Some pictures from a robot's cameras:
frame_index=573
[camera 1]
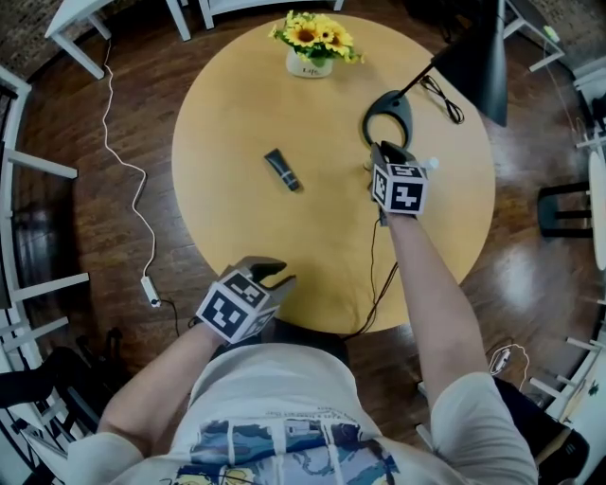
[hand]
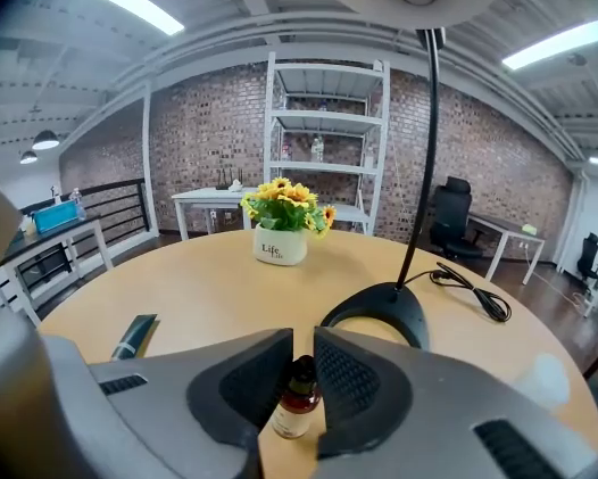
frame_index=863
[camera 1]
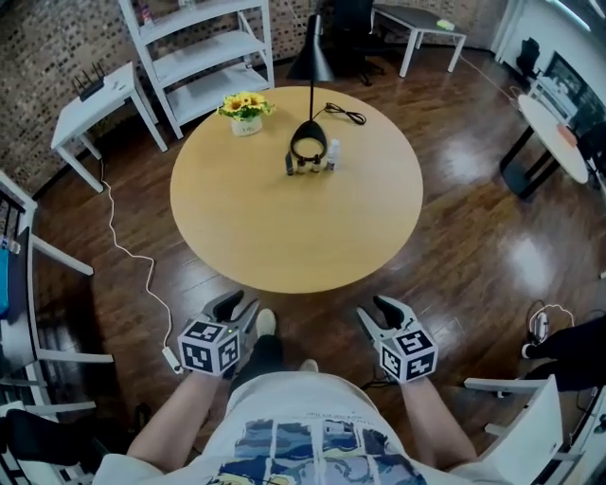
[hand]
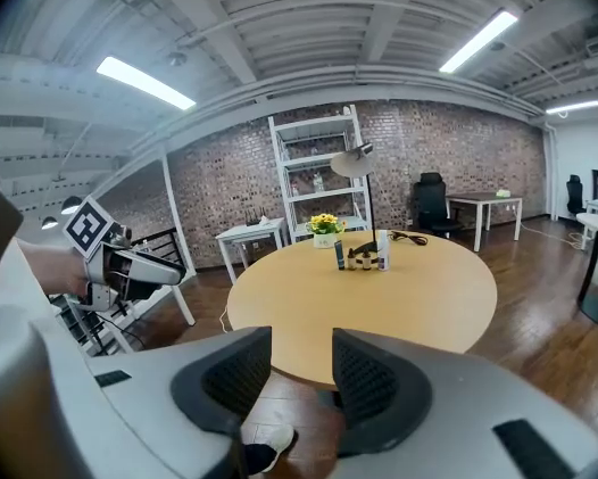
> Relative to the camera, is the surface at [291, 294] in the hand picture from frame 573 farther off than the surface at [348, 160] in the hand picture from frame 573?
Nope.
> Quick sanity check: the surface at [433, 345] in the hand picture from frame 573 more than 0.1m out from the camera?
Yep.
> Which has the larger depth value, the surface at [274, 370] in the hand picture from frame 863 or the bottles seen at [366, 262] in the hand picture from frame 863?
The bottles seen at [366, 262] in the hand picture from frame 863.
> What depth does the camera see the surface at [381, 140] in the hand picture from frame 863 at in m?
2.29m.
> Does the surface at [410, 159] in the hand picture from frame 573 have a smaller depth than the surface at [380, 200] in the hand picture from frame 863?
Yep.
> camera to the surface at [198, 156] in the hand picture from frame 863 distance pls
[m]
2.63m.
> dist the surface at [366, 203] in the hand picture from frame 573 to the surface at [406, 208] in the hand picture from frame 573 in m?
0.55m.
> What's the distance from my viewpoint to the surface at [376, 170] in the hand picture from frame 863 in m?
2.41m.
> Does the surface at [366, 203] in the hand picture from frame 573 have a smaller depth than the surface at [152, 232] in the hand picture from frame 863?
Yep.
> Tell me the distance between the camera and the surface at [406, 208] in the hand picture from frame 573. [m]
1.98m.
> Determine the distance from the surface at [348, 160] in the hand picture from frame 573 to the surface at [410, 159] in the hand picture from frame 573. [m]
0.80m.
